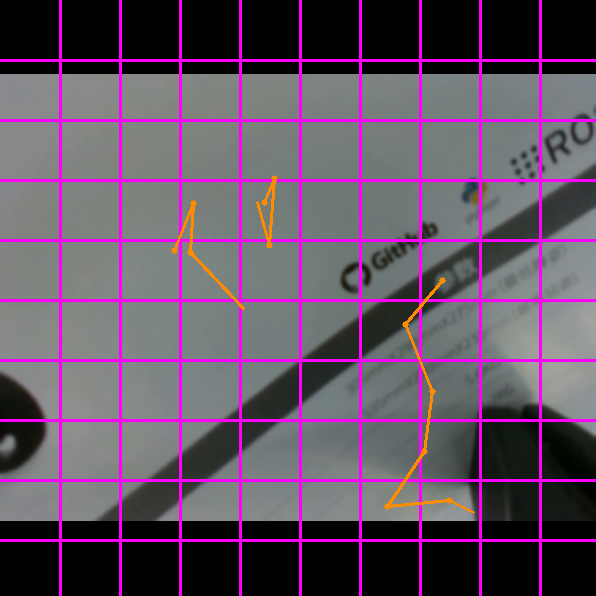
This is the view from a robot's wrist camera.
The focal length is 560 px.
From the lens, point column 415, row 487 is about 0.113 m away.
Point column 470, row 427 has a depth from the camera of 0.113 m.
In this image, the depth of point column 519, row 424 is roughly 0.099 m.
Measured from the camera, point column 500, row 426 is 0.100 m away.
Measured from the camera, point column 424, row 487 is 0.114 m away.
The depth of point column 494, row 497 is 0.097 m.
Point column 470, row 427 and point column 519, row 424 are 0.014 m apart.
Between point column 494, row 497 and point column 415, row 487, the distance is 0.019 m.
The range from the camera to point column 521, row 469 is 0.085 m.
